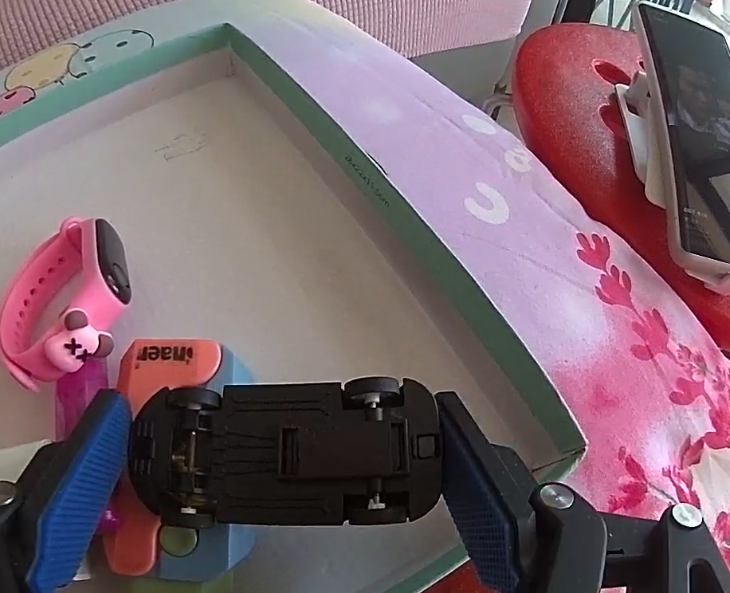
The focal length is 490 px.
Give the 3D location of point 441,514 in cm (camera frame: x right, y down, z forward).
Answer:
(2.6, 6.7, 14.0)

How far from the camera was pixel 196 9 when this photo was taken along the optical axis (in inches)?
11.11

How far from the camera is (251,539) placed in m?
0.121

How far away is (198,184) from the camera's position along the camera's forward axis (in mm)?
189

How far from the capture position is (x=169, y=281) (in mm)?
167

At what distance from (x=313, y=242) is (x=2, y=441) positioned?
136 mm

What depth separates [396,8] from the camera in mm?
468

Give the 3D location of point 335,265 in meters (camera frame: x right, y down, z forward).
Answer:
(-0.011, -0.011, 0.177)

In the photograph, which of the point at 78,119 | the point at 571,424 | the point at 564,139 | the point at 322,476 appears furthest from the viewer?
the point at 564,139

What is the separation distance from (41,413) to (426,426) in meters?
0.126

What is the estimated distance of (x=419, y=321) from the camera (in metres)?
0.169

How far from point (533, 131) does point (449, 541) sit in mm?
215

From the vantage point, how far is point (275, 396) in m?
0.110

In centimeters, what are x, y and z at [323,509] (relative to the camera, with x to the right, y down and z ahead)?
(-0.8, 4.7, 10.1)

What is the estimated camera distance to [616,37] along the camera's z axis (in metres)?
0.344

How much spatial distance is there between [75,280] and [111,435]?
0.090 metres

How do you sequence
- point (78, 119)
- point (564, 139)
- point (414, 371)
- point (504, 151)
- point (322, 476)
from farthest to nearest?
point (564, 139) → point (504, 151) → point (78, 119) → point (414, 371) → point (322, 476)

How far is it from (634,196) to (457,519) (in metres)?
0.204

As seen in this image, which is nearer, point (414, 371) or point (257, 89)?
point (414, 371)

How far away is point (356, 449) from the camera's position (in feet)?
0.337

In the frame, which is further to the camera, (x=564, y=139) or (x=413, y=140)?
(x=564, y=139)

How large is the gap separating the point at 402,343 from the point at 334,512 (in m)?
0.074

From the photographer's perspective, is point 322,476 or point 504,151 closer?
point 322,476
